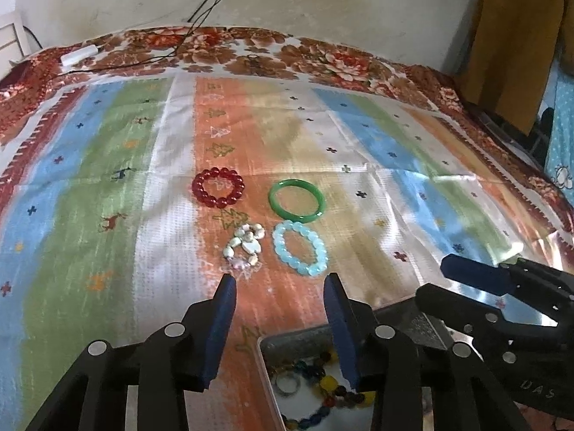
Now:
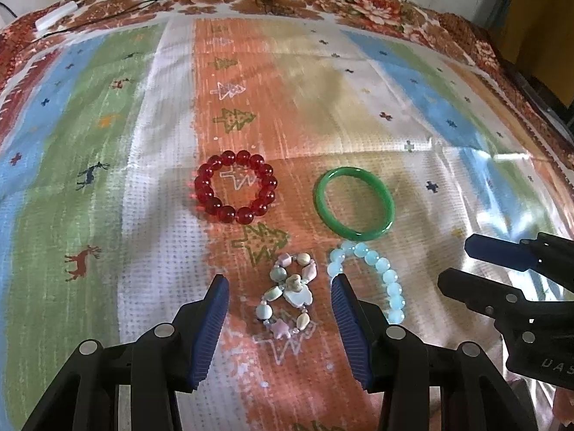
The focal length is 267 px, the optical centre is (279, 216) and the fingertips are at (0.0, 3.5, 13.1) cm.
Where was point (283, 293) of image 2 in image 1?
[241, 243]
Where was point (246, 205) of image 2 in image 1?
[224, 196]
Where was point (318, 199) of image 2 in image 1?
[271, 198]
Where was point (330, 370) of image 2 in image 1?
[270, 292]
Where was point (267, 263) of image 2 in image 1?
[233, 229]
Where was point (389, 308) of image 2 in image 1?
[316, 262]
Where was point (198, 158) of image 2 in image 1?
[195, 170]
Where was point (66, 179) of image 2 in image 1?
[103, 175]
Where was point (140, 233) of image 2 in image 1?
[154, 207]
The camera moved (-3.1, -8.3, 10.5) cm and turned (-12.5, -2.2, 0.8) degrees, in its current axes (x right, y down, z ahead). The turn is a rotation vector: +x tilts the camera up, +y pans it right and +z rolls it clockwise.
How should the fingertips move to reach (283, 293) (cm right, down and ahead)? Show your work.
In image 1: (241, 243)
Lens distortion: small
Without the rotation = (241, 243) rotated by (12.5, 2.2, -0.8) degrees = (251, 185)
Parallax in y = 185 - 293 = -108 px
Pixels from centre = 185 - 216 = -31 px
Depth = (focal length * move down - pixels from centre * move ahead) / parallax = (267 * (-8.3) - (-31) * 10.5) / (-108) = (-2216.1 - (-325.5)) / (-108) = -1890.6 / (-108) = 17.5 cm
Right of the camera ≈ 0.2 cm
Down from the camera ≈ 5.2 cm
From the fingertips = (right, down, depth) - fingertips = (0.2, 5.2, 17.5) - (0.0, 3.5, 13.1) = (0.2, 1.7, 4.4) cm
Is that point where the fingertips would close? no
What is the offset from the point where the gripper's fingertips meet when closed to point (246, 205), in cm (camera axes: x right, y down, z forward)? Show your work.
In image 1: (224, 196)
Lens distortion: small
Without the rotation = (224, 196) rotated by (12.5, 2.2, -0.8) degrees = (232, 137)
Parallax in y = 137 - 205 = -68 px
Pixels from centre = 137 - 216 = -79 px
Depth = (focal length * move down - pixels from centre * move ahead) / parallax = (267 * (-8.3) - (-79) * 10.5) / (-68) = (-2216.1 - (-829.5)) / (-68) = -1386.6 / (-68) = 20.4 cm
Right of the camera = (x - centre x) * depth / focal length = (246 - 279) * 20.4 / 267 = -2.5 cm
Down from the camera = (y - centre y) * depth / focal length = (205 - 216) * 20.4 / 267 = -0.8 cm
From the fingertips = (right, down, depth) - fingertips = (-2.5, -0.8, 20.4) - (0.0, 3.5, 13.1) = (-2.5, -4.3, 7.3) cm
Is that point where the fingertips would close? no
